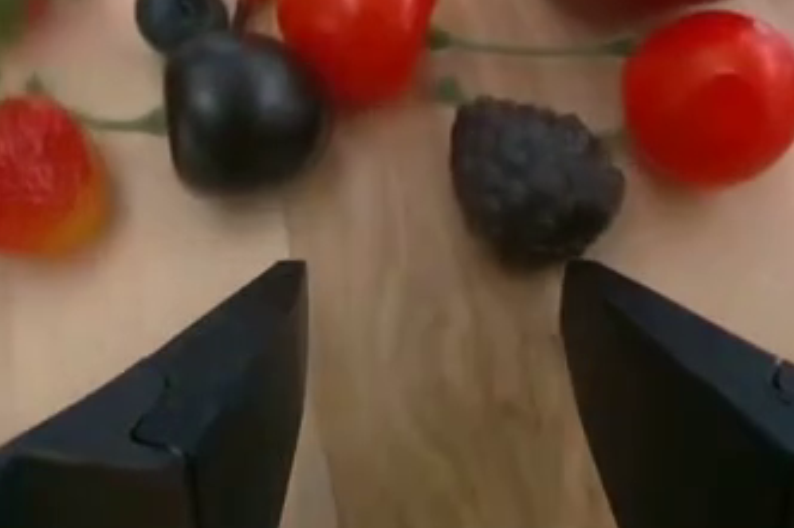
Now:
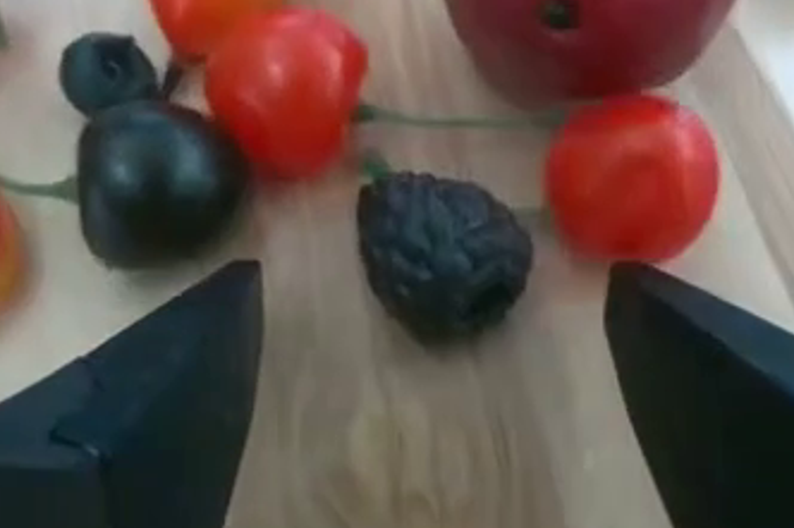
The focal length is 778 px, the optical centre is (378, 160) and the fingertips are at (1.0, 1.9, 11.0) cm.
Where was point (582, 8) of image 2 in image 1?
out of view
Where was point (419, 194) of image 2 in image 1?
[501, 114]
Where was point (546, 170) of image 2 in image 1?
[623, 91]
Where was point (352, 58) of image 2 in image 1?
out of view
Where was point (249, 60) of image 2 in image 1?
out of view
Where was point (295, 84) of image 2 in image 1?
[369, 10]
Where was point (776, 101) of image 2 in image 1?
out of view
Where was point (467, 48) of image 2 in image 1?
out of view
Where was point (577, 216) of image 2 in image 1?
[658, 138]
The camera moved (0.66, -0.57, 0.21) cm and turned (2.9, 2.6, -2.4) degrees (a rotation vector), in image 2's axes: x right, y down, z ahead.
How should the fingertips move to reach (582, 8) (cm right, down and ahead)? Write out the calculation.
Match in image 1: out of view, so can't triangulate
Depth ≈ 10.7 cm
Right of the camera = (x - centre x) · depth / focal length = (582 - 378) · 10.7 / 778 = 2.8 cm
Down from the camera = (y - centre y) · depth / focal length = (8 - 160) · 10.7 / 778 = -2.1 cm
From the fingertips = (right, down, depth) - fingertips = (2.8, -2.1, 10.7) - (1.0, 1.9, 11.0) = (1.8, -4.0, -0.3) cm
Is that point where the fingertips would close? no
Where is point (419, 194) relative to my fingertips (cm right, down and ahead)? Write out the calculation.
Match in image 1: (501, 114)
Lens distortion: small
Corrected for the turn = (501, 114) rotated by (-2.9, -2.6, 2.4) degrees = (466, 158)
Parallax in x = 466 - 419 = 47 px
Pixels from centre = 466 - 378 = 88 px
Depth = (focal length · move right - pixels from centre · move ahead) / parallax = (778 · 0.66 - 88 · 0.21) / 47 = (513.48 - 18.48) / 47 = 495 / 47 = 10.5 cm
Right of the camera = (x - centre x) · depth / focal length = (419 - 378) · 10.5 / 778 = 0.6 cm
Down from the camera = (y - centre y) · depth / focal length = (194 - 160) · 10.5 / 778 = 0.5 cm
From the fingertips = (right, down, depth) - fingertips = (0.6, 0.5, 10.5) - (1.0, 1.9, 11.0) = (-0.4, -1.4, -0.5) cm
Is that point where the fingertips would close? maybe
